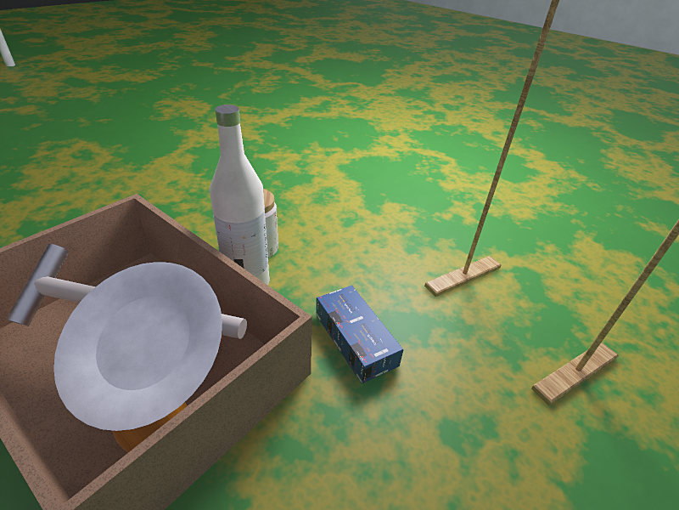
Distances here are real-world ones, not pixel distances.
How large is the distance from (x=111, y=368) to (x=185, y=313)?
0.10 m

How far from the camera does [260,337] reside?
24.35 inches

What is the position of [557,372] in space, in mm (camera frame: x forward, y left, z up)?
(601, -312, -169)

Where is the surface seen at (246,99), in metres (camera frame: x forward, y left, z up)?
(1.381, 0.306, 0.511)

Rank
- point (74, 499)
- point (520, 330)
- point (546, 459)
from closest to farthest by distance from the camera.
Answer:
point (74, 499)
point (546, 459)
point (520, 330)

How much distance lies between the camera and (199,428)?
43.1 cm

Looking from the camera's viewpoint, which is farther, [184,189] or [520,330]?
[184,189]

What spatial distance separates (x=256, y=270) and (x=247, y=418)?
0.24 metres

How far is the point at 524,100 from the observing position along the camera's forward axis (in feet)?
1.82

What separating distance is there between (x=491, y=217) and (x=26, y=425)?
87.7 cm

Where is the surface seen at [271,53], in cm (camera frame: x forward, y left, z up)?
(180.9, 29.5, 86.7)

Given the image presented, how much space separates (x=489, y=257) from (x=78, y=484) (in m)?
0.71

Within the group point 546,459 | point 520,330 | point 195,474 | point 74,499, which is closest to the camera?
point 74,499

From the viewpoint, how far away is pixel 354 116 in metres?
1.33

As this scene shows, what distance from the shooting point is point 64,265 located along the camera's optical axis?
0.65 metres

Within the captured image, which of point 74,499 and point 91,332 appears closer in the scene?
point 74,499

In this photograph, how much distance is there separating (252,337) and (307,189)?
1.456 feet

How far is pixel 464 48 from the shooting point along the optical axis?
2.08 m

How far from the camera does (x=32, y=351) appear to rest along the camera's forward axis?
590 mm

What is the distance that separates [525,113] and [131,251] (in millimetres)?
1307

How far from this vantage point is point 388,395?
57.1 cm

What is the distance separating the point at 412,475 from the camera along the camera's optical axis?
49.2 cm
